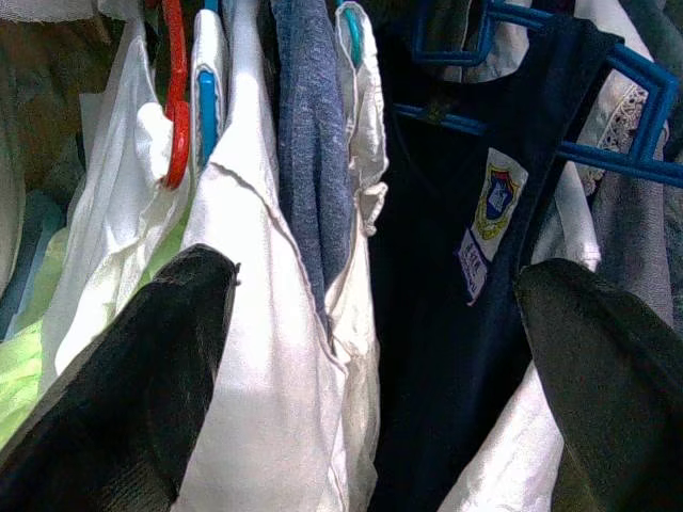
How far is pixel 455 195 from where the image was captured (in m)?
0.328

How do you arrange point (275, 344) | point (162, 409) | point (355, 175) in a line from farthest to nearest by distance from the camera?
point (355, 175)
point (275, 344)
point (162, 409)

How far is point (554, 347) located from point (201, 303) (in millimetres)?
70

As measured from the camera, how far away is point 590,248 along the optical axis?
24.3 centimetres

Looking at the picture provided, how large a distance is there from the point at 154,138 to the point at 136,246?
59mm

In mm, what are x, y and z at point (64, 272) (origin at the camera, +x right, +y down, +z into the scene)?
(-173, 12, 274)

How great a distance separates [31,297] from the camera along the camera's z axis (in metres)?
0.386

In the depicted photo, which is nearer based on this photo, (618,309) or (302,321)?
(618,309)

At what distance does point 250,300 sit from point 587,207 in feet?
0.665

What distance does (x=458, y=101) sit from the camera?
1.052 feet

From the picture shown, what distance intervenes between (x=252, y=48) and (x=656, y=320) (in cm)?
18.1

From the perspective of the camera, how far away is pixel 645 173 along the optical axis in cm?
21.1

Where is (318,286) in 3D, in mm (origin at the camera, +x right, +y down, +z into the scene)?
(-10, 16, 206)

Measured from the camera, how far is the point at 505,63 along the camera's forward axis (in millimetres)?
297

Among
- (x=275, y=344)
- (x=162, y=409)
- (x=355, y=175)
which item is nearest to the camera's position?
(x=162, y=409)

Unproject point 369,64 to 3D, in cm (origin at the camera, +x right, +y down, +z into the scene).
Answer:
(1.4, -9.0, 20.8)

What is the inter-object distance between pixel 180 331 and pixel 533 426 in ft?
0.799

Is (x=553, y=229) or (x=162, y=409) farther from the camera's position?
(x=553, y=229)

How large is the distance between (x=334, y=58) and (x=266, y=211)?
0.070m

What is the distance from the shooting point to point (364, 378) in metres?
0.303

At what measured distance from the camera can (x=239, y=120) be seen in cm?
16.1

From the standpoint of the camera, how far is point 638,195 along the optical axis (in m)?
0.243

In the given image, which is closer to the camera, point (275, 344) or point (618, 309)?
point (618, 309)
